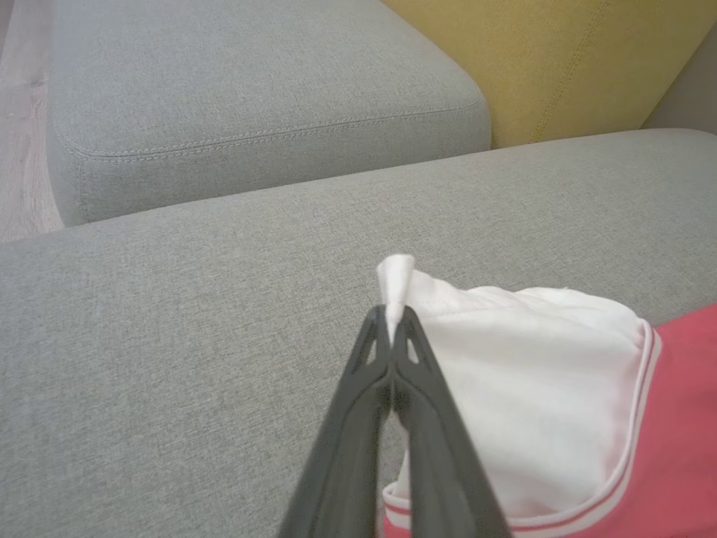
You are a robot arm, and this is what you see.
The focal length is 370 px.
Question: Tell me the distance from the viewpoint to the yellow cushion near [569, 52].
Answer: Roughly 461 millimeters from the viewpoint.

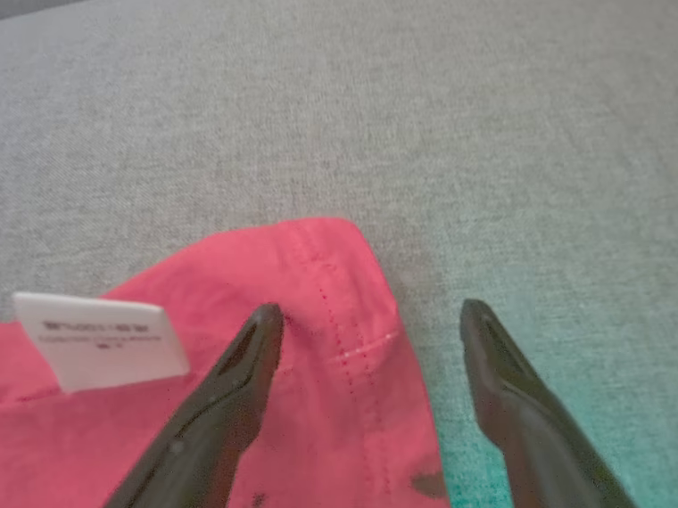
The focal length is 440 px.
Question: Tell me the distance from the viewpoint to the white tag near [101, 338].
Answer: Roughly 92 millimeters from the viewpoint.

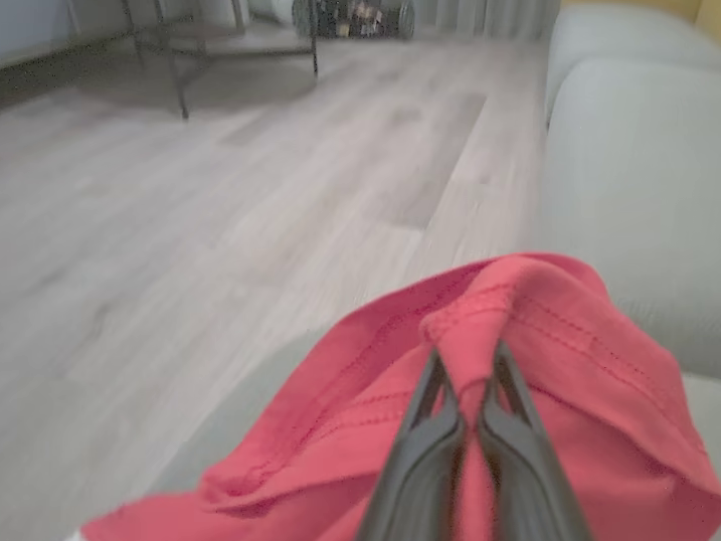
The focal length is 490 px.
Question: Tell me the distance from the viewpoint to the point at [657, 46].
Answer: Roughly 1338 millimeters from the viewpoint.

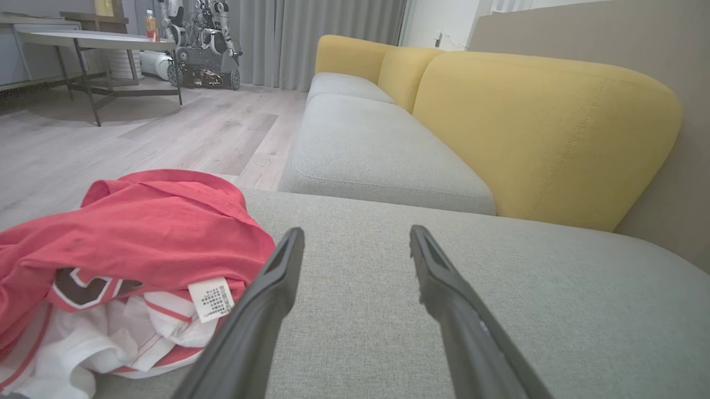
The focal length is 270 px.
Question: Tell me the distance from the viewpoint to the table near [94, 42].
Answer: Roughly 1316 millimeters from the viewpoint.

